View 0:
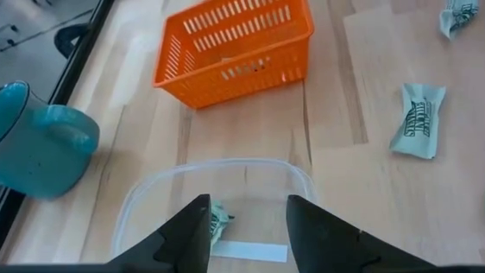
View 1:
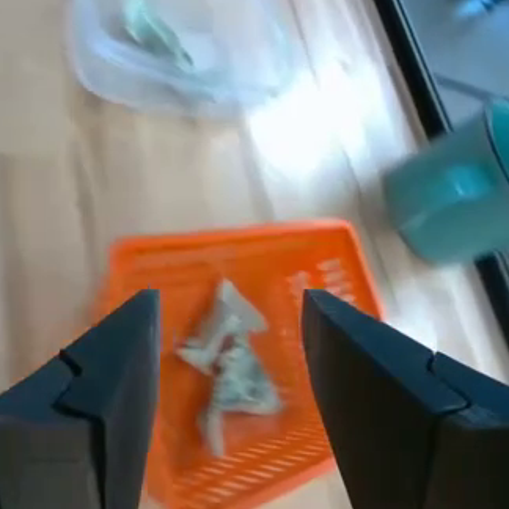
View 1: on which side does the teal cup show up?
Right
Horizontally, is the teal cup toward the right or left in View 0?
Left
